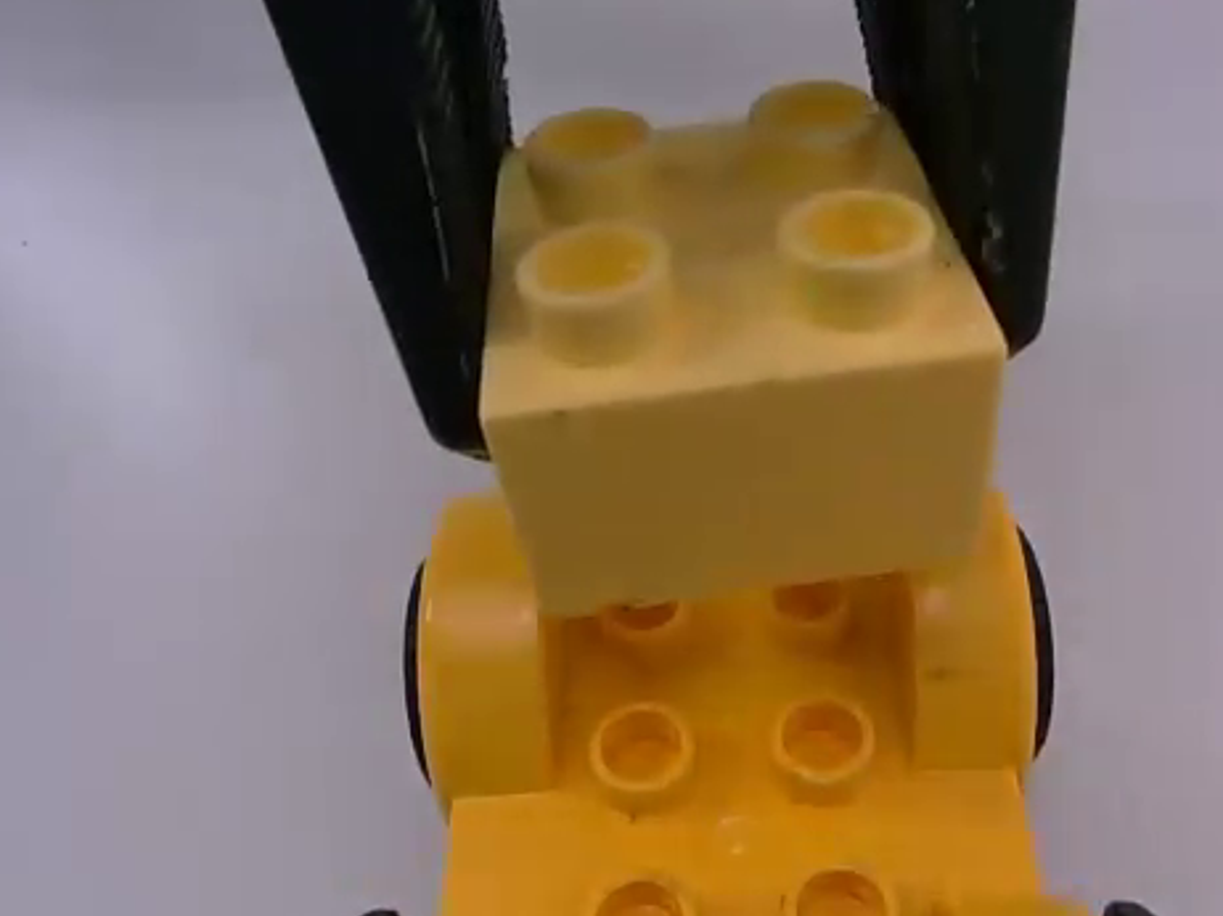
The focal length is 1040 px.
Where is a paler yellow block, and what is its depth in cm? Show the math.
Pixel: (745, 350)
Opposite edges: (485, 375), (989, 310)
Size in the image = sqrt((989 - 485)**2 + (375 - 310)**2) = 508 px
Real size ~ 3.3 cm
Depth = focal length * real size / size in the image = 1040 * 3.3 / 508 = 6.8 cm
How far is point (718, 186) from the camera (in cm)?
7.7
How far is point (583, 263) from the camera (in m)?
0.068
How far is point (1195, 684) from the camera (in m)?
0.122
